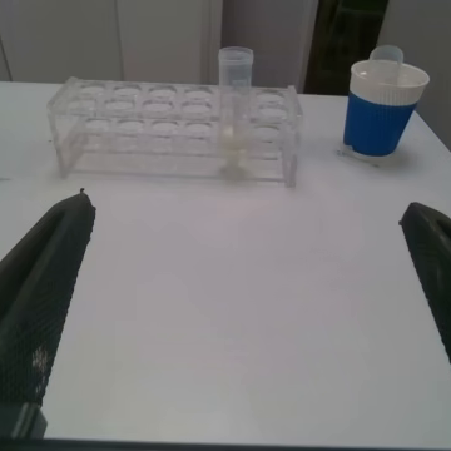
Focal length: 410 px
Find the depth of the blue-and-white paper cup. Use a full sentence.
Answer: The range from the camera to the blue-and-white paper cup is 16.0 in.
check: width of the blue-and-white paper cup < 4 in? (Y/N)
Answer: Y.
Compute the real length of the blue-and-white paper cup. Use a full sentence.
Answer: The actual length of the blue-and-white paper cup is close to 3.8 in.
